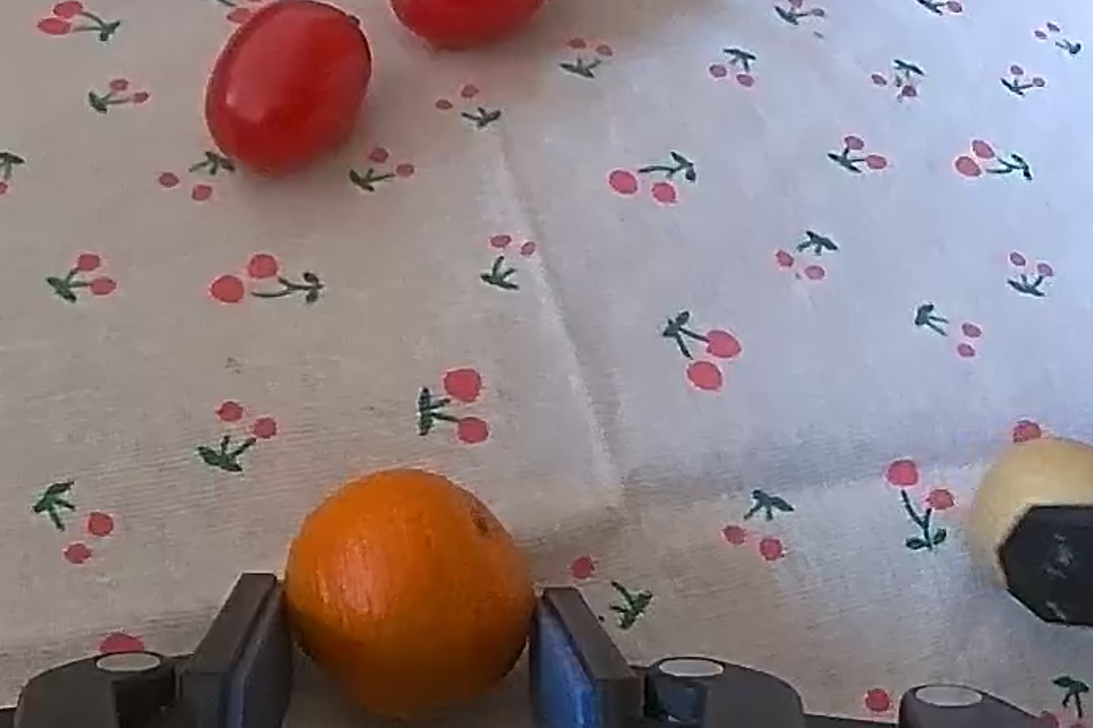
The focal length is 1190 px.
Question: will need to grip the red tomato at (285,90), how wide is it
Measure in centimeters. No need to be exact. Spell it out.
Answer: three centimetres

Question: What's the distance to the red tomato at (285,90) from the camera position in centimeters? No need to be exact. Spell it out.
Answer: twenty-one centimetres

